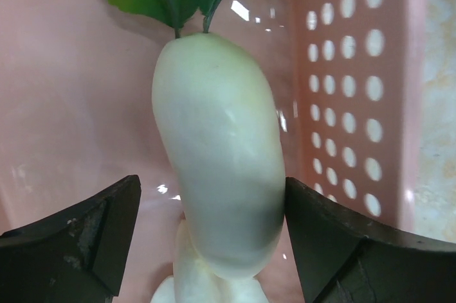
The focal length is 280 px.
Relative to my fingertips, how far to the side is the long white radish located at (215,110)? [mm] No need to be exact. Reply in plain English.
For the long white radish located at (215,110): 2 millimetres right.
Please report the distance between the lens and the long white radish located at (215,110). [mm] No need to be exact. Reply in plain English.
Roughly 103 millimetres from the viewpoint.
